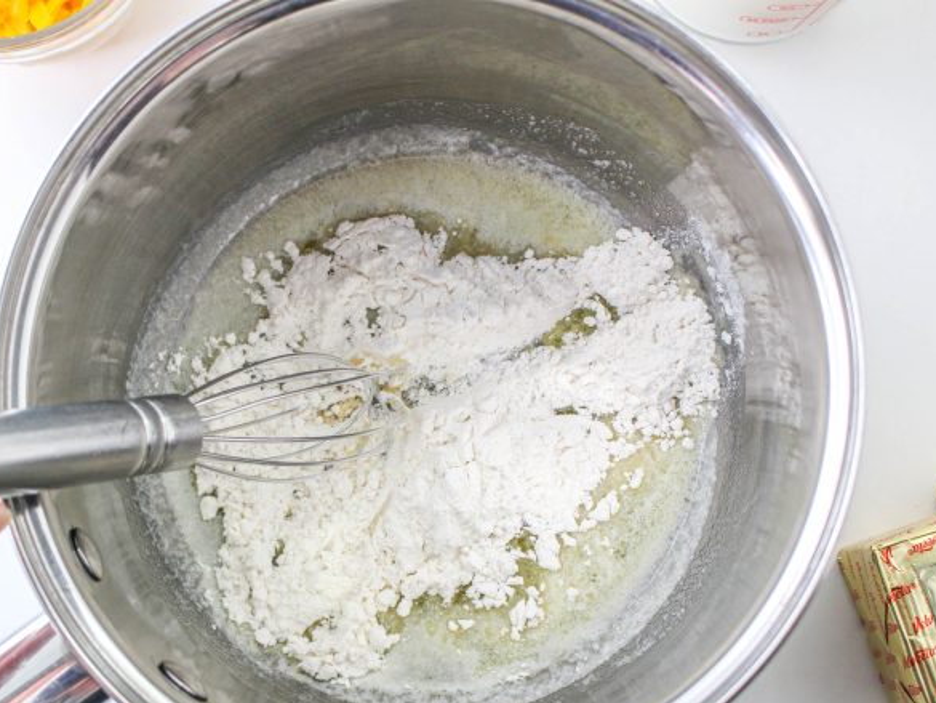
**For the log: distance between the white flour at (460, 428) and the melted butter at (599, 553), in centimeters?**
5.7 cm

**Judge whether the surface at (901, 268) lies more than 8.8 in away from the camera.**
Yes

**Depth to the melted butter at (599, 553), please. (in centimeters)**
43.5 cm

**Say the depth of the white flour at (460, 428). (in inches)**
17.0 in

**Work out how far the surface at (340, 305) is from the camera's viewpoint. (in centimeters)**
43.9 cm

